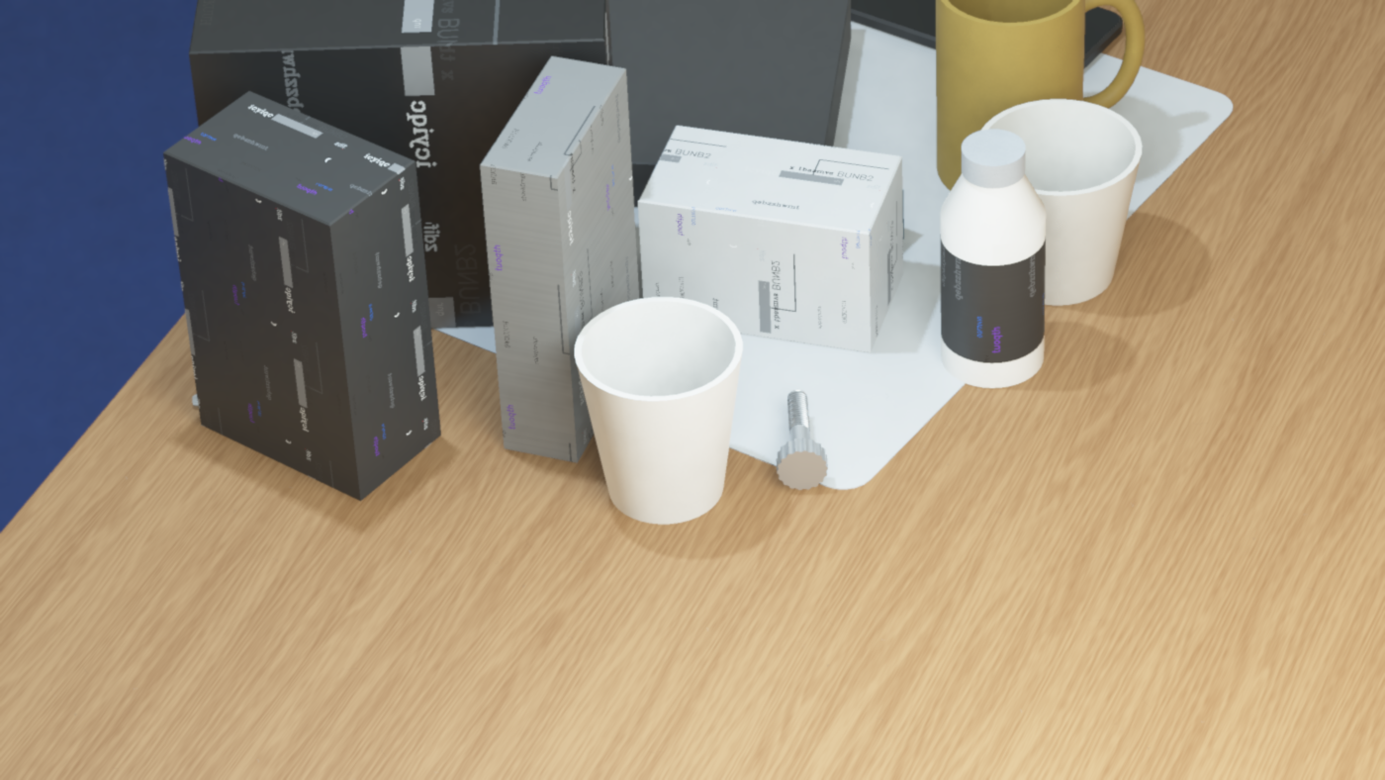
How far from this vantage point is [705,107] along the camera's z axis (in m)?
2.253

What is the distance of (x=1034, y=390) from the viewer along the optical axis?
2107mm

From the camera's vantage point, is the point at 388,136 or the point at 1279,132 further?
the point at 1279,132

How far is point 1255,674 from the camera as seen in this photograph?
1943mm

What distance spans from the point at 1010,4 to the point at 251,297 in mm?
447

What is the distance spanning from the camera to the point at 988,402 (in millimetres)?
2101

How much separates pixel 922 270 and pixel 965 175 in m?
0.138

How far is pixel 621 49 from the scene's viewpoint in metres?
2.297

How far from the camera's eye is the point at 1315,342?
2.127m

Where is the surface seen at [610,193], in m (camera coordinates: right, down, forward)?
(-0.038, -0.092, 2.049)

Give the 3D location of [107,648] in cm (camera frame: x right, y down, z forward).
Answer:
(-26.6, 11.8, 198.6)

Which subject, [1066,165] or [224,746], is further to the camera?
[1066,165]

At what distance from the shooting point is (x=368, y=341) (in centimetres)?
201.7

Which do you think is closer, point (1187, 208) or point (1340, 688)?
point (1340, 688)

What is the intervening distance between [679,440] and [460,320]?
20.1 cm

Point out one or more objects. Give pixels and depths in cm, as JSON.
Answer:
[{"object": "cup", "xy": [661, 404], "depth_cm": 198.1}]

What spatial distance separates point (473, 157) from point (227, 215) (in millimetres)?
146

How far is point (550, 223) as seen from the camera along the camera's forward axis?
198.9cm
